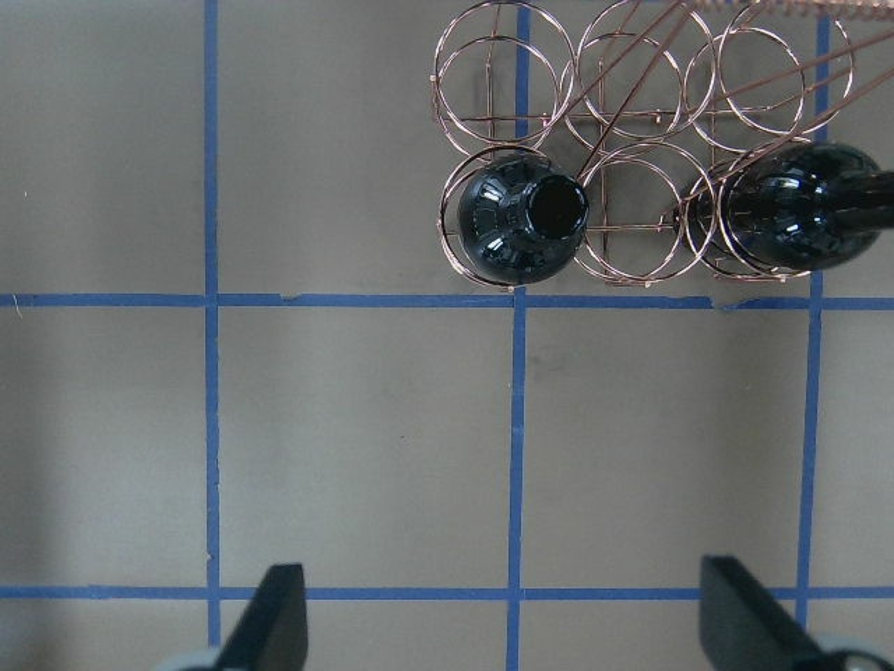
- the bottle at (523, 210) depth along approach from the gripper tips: 11 centimeters
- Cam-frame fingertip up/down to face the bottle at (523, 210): up
